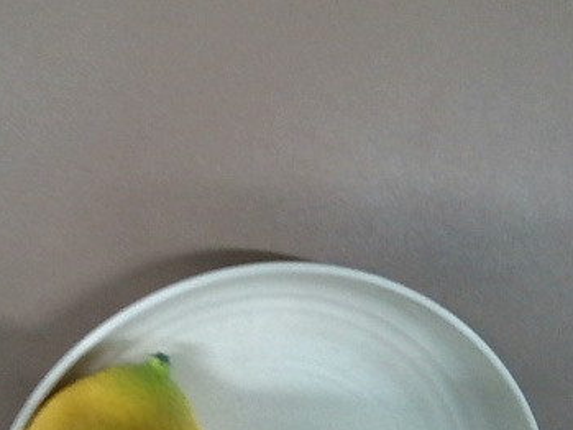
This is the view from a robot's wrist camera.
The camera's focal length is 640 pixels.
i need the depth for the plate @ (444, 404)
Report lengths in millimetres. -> 244
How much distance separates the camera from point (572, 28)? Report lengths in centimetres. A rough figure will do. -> 26
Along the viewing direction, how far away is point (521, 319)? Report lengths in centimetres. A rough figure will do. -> 26
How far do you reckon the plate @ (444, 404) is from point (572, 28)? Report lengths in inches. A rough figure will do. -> 6
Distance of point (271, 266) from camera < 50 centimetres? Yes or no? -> yes
